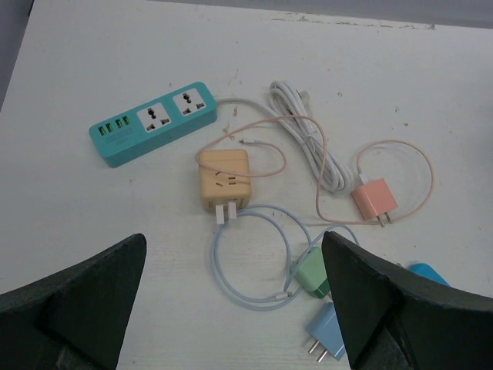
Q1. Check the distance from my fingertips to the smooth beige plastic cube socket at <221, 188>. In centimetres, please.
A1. approx. 18.0 centimetres

